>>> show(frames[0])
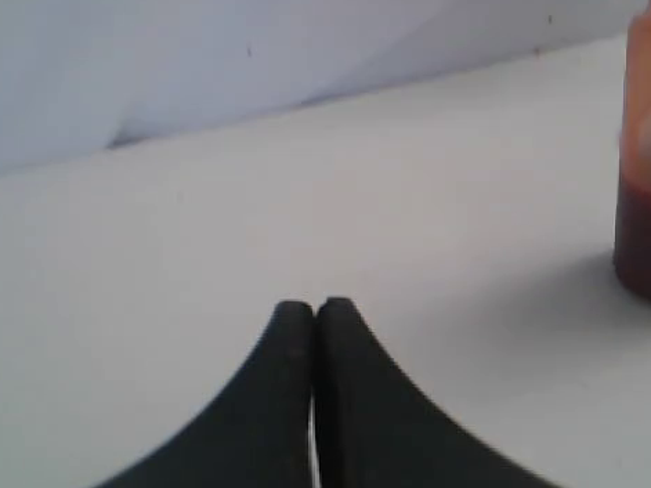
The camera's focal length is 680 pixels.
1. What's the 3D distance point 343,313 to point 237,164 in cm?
roughly 47.5 cm
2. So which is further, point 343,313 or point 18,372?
Point 18,372, by depth.
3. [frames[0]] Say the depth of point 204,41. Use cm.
Around 59.1 cm.
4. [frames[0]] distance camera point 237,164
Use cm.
Roughly 57.8 cm from the viewpoint.
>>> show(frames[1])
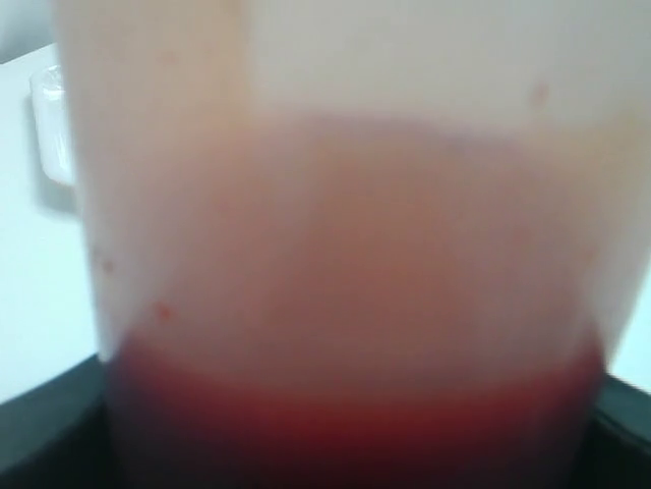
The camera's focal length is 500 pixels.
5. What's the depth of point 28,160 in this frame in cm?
Point 28,160 sits about 26.8 cm away.
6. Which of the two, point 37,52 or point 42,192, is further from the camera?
My answer is point 37,52.
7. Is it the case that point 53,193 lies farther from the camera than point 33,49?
no
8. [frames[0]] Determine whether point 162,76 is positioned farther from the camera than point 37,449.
yes
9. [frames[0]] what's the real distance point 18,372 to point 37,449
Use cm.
Roughly 6.6 cm.
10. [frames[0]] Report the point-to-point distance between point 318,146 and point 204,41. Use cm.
Straight line: 14.1 cm.
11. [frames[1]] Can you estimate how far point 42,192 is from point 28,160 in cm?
Roughly 4.0 cm in a straight line.
